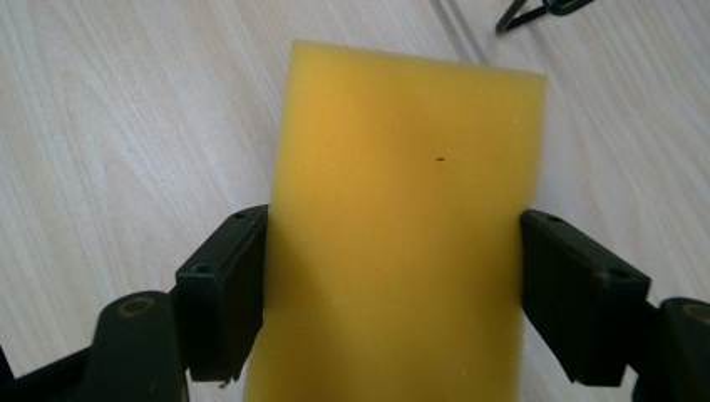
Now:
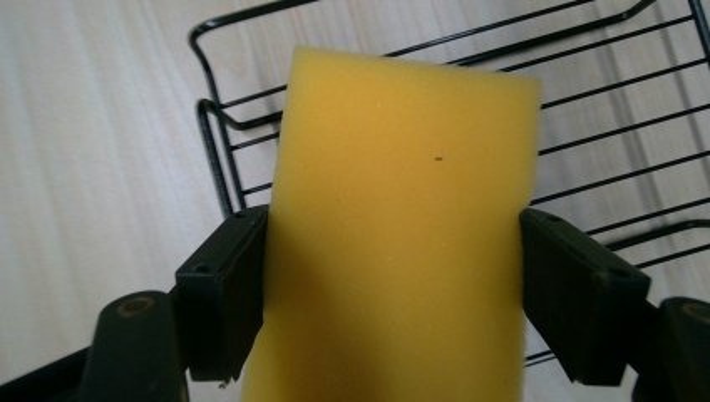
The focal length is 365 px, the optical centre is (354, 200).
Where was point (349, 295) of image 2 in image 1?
moved
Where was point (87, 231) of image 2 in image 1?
out of view
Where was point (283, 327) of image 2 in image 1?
moved
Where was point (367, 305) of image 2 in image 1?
moved
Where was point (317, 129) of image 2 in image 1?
moved
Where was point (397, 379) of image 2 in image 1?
moved
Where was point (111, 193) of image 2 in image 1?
out of view
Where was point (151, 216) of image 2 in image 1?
out of view
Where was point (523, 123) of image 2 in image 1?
moved
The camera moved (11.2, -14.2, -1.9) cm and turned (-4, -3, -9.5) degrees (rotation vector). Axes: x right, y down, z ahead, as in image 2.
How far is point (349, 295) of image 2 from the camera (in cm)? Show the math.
Same point in image 1: it moved, so can't triangulate
Depth ≈ 7.8 cm
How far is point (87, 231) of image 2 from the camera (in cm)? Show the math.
Same point in image 1: out of view, so can't triangulate
Depth ≈ 17.8 cm
